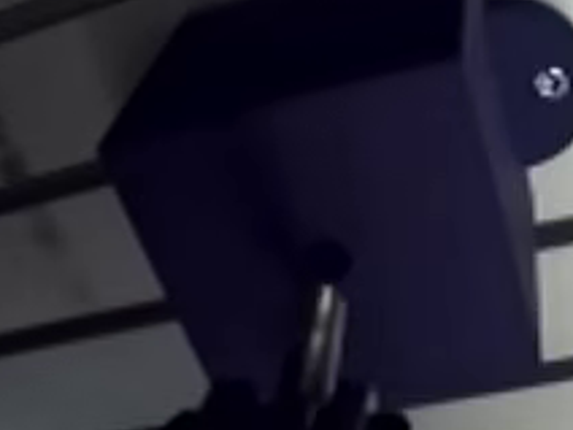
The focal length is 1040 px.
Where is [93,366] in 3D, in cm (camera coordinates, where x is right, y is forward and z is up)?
(-6.4, 33.4, -4.8)

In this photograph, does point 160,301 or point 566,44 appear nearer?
point 566,44

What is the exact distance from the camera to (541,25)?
240mm

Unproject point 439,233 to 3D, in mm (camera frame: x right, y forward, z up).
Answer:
(30, 204, -4)

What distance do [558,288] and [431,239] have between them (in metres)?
0.100

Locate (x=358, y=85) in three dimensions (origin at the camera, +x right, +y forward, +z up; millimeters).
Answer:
(13, 189, 24)

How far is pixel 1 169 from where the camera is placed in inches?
11.67

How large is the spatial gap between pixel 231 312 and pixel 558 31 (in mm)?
102

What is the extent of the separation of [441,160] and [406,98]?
1.4 cm

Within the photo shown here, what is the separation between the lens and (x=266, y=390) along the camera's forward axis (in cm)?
23.1

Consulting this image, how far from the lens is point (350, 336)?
0.221 metres

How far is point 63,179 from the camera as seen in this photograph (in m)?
0.303

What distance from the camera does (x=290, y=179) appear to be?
0.202 m

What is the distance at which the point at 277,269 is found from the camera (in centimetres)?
21.4

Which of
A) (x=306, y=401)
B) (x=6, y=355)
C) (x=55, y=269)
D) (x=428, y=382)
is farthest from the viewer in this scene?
(x=6, y=355)

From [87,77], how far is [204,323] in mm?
89

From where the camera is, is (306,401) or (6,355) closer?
(306,401)

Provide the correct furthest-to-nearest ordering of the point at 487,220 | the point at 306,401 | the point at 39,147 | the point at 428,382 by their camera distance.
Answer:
1. the point at 39,147
2. the point at 428,382
3. the point at 487,220
4. the point at 306,401

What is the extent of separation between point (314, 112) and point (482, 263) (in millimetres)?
46

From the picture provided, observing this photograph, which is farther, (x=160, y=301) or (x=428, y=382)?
(x=160, y=301)

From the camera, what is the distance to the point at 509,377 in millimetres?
220

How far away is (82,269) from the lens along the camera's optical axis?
1.023ft
